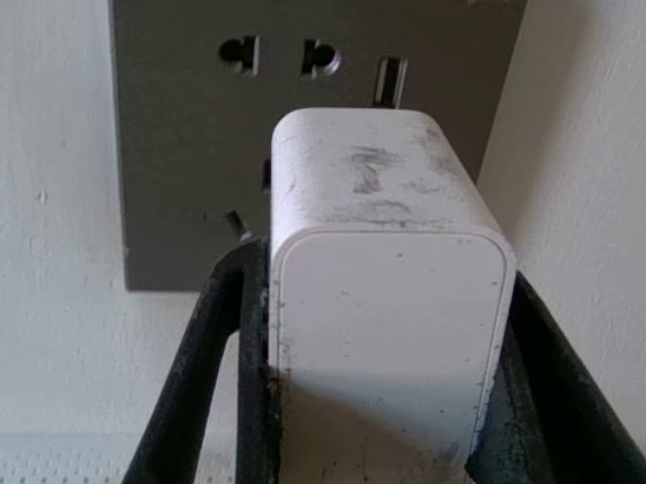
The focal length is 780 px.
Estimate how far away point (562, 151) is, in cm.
20.2
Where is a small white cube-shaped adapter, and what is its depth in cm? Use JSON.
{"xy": [395, 266], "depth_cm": 8.6}
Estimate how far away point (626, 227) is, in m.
0.221
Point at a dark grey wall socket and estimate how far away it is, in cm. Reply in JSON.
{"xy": [269, 28], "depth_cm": 16.3}
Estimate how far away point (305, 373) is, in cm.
9.4
